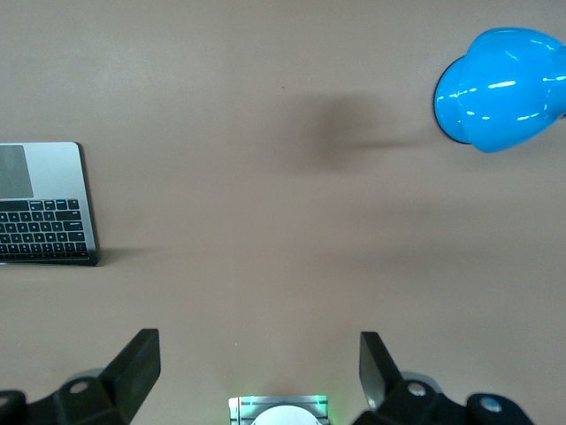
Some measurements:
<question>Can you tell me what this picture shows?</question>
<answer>It shows a plain beige surface with part of a laptop on the left, a glossy blue rounded object at the upper right, and black gripper parts on either side of a white domed object along the bottom edge.</answer>
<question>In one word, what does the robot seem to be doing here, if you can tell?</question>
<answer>Unclear</answer>
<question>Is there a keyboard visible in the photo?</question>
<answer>Yes, a keyboard with black keys is visible on the left.</answer>
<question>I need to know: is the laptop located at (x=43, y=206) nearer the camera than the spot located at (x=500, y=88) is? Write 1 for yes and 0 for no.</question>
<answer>0</answer>
